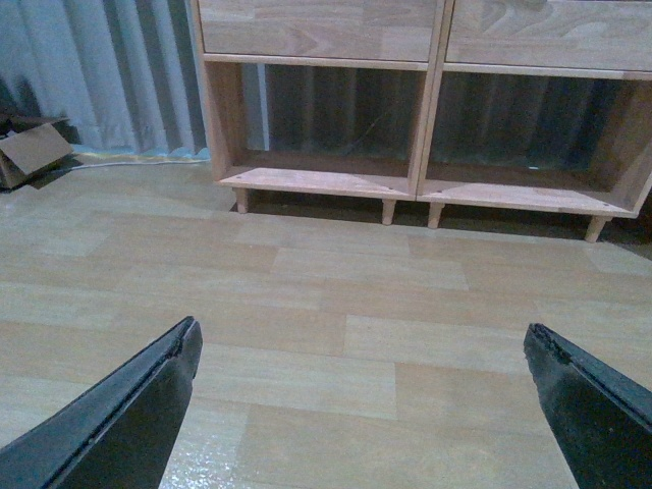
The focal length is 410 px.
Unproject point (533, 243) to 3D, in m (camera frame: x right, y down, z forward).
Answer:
(0.587, -0.018, 1.144)

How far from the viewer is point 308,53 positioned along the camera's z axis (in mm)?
1005

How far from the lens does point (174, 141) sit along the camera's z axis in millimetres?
1672

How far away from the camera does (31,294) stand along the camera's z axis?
0.908 m

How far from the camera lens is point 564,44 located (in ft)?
2.992

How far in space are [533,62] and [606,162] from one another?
500 mm

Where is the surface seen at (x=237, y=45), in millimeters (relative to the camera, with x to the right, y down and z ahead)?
(-221, -515, 1015)

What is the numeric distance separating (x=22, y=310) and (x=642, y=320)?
134.5 cm

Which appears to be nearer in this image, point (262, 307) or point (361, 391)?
point (361, 391)

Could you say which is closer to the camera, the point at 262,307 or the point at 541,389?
the point at 541,389

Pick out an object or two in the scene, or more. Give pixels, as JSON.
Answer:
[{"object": "cardboard box", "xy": [31, 150]}]

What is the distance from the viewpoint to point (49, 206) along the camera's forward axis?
127.2cm

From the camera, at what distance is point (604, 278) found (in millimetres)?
1007

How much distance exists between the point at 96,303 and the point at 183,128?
94.2 cm

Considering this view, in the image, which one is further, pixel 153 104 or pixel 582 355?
pixel 153 104

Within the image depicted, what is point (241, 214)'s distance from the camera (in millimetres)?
1256

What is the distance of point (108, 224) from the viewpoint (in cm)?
117.9

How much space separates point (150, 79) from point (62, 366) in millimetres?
1167
